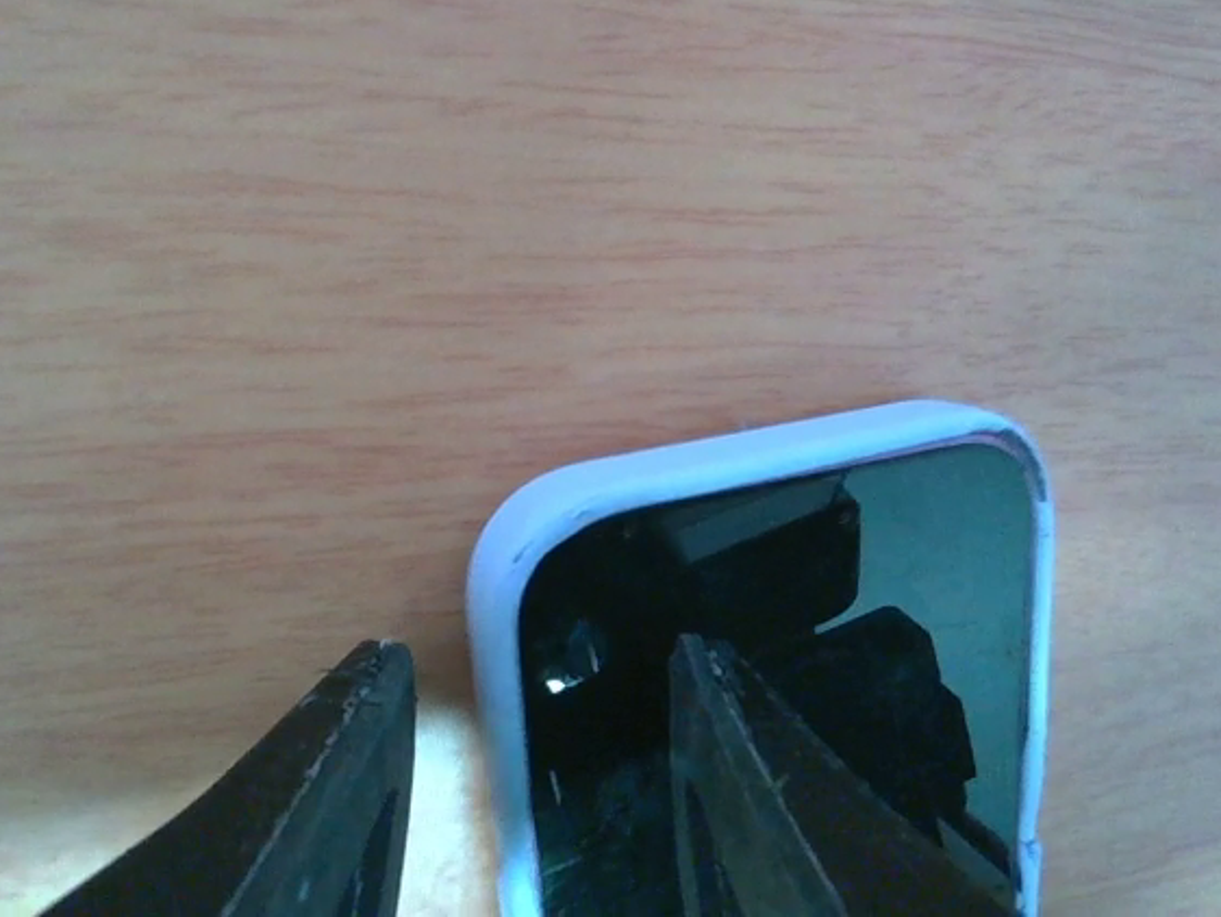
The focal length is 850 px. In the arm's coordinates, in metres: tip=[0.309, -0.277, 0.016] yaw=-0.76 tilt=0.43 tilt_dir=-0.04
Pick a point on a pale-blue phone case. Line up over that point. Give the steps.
Pale-blue phone case: at (494, 592)
Going straight down, the gripper lands at: (541, 690)
Gap right in the picture ≈ -0.006 m
Gap up in the picture ≈ 0.014 m
Picture right, in the arm's axes = (cos(yaw), sin(yaw)) = (cos(-0.76), sin(-0.76)) = (0.725, -0.689)
Picture up, in the arm's axes = (-sin(yaw), cos(yaw)) = (0.689, 0.725)
Move = gap right × picture right + gap up × picture up = -0.006 × (0.725, -0.689) + 0.014 × (0.689, 0.725) = (0.005, 0.014) m
Goal = tip + move = (0.309, -0.277) + (0.005, 0.014) = (0.314, -0.263) m
Distance to move = √(0.005² + 0.014²) = 0.015 m
Lined up before the move (within 0.02 m)? 0.015 < 0.02, so yes
